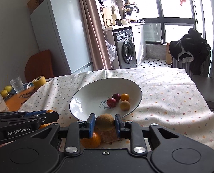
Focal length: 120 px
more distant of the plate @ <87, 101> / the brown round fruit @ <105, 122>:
plate
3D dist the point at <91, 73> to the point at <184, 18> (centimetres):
255
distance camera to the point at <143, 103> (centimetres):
32
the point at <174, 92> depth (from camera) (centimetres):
32
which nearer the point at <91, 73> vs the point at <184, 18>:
point at <91, 73>
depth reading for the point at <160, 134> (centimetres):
7
